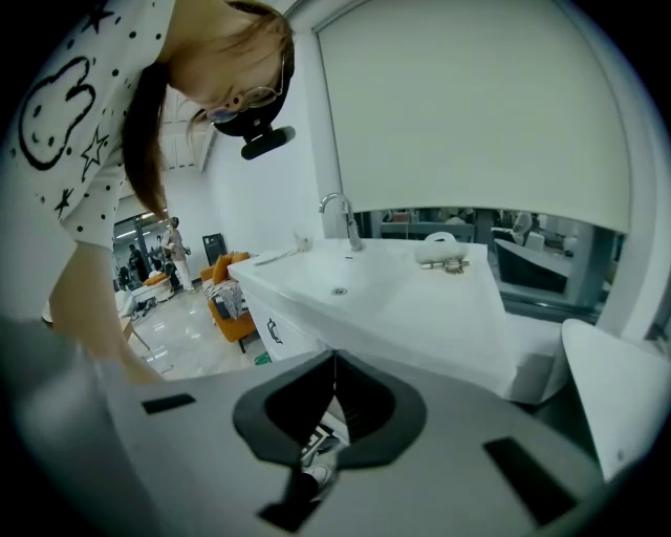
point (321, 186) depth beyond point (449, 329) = 64.8 cm
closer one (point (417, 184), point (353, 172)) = point (417, 184)
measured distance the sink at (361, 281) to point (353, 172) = 72.0 cm
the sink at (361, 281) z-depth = 43.5 cm
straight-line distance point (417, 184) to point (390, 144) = 24.8 cm
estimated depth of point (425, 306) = 27.1 cm
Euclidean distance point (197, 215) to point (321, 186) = 380.5 cm
